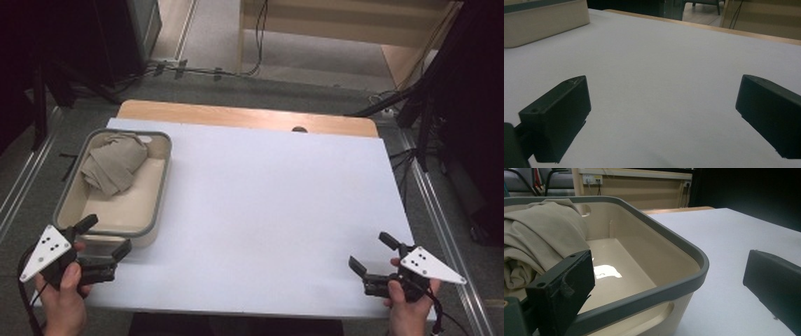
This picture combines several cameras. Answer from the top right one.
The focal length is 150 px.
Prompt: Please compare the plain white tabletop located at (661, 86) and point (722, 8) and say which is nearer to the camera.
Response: plain white tabletop located at (661, 86)

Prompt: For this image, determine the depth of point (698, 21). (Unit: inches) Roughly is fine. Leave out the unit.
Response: 110

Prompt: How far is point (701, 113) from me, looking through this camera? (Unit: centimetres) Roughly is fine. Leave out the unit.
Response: 19

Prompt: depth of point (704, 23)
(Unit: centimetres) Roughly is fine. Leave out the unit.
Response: 267

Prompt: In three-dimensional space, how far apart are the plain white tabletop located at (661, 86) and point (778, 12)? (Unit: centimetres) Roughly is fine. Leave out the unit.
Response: 149

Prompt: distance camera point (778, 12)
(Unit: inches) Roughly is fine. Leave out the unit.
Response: 47

